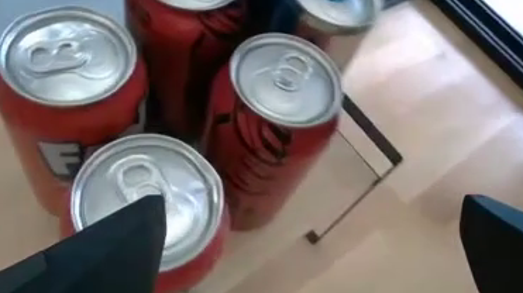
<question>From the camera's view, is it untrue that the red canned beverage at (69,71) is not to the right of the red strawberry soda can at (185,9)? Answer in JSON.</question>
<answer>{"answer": "no"}</answer>
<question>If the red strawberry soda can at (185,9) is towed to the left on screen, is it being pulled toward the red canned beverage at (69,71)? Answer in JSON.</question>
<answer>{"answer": "yes"}</answer>
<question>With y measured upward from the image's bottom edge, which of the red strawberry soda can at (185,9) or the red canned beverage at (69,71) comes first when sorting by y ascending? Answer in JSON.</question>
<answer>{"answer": "the red canned beverage"}</answer>
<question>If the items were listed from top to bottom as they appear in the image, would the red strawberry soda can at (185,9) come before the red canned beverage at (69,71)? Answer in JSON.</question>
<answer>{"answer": "yes"}</answer>
